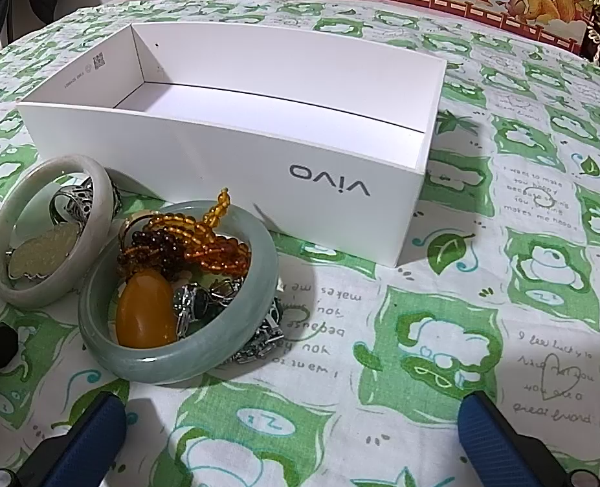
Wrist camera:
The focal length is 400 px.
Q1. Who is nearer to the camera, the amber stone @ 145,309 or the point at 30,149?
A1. amber stone @ 145,309

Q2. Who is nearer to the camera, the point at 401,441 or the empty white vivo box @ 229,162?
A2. point at 401,441

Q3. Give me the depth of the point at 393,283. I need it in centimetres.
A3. 13.7

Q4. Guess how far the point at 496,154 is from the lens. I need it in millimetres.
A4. 188

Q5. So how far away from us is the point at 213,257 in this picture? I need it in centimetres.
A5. 12.7

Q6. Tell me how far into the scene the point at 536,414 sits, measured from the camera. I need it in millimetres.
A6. 102

